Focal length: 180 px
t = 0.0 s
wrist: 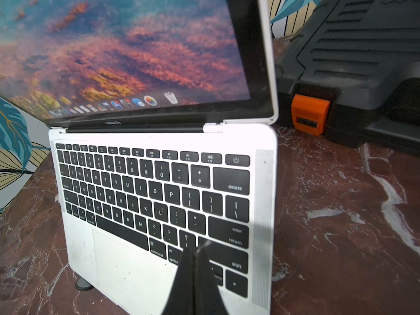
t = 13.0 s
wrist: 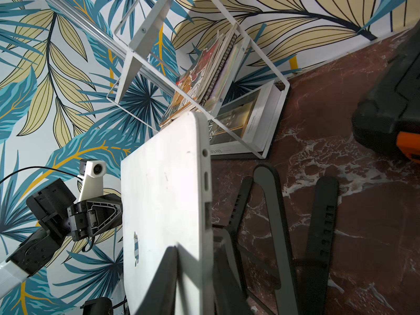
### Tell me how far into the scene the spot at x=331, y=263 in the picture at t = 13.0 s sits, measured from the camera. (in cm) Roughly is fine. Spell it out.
Twenty-five centimetres.

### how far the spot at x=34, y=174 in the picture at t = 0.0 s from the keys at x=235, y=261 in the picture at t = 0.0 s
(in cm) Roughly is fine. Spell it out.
Sixty-nine centimetres.

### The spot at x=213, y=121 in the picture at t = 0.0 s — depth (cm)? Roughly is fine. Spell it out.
Thirteen centimetres.

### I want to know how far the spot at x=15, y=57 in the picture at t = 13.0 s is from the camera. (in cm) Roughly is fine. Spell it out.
Fifty-five centimetres.

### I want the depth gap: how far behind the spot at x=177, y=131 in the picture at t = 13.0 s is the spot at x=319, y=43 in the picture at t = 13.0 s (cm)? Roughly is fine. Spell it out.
Thirty-three centimetres.

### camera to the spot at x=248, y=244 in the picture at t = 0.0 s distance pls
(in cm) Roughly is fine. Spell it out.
Thirteen centimetres.

